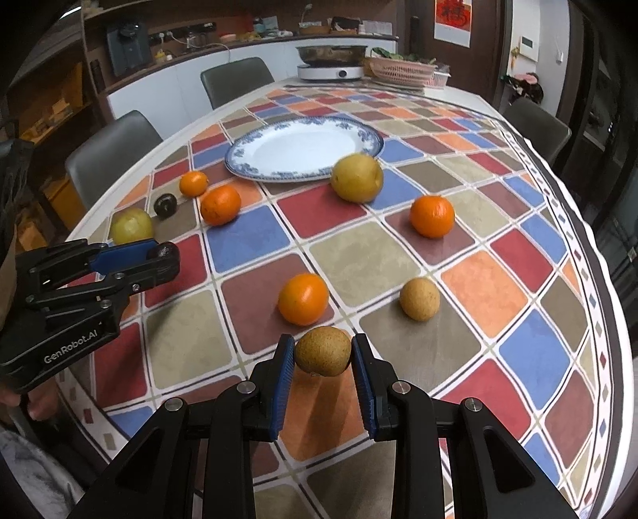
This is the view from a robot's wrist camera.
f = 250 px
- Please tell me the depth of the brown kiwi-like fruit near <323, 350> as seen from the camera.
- 106 mm.
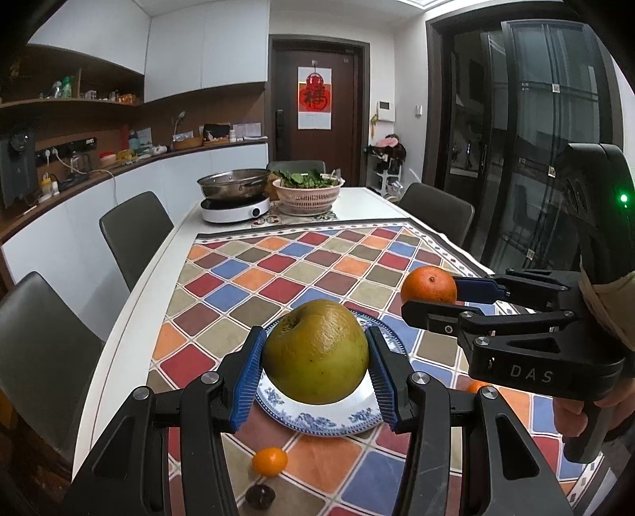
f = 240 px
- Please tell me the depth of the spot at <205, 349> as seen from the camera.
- 331 mm.
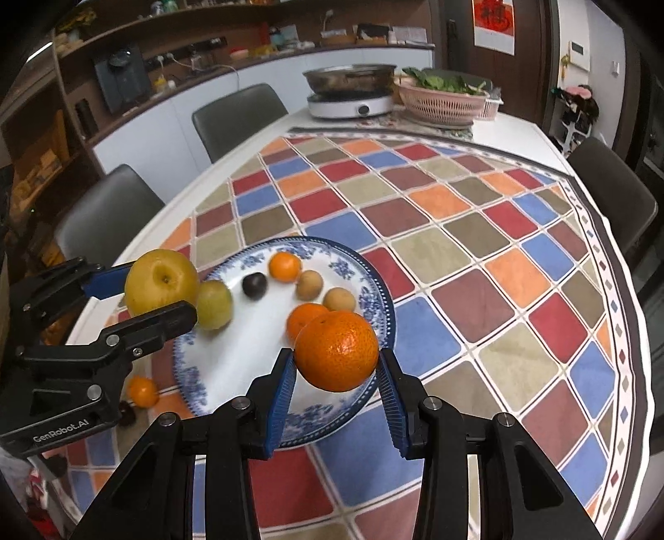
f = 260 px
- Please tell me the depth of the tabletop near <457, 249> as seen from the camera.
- 264 mm.
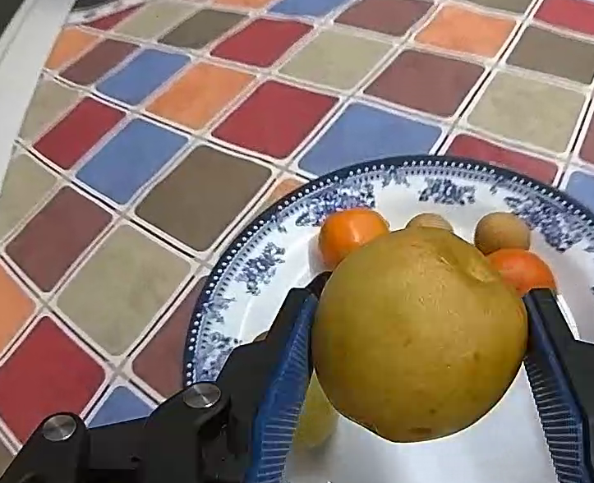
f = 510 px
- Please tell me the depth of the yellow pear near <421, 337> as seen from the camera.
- 95 mm.
